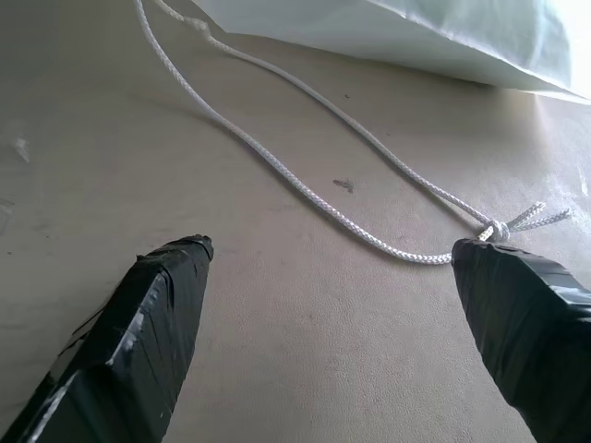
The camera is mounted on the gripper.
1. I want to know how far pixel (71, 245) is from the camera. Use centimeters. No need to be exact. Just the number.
12
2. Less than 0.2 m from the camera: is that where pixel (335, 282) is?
Yep.
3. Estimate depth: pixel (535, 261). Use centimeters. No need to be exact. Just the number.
7
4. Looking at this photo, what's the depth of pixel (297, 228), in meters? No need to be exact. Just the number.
0.15
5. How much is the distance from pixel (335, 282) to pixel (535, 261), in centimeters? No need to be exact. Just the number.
8
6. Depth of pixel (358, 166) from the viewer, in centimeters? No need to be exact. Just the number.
18
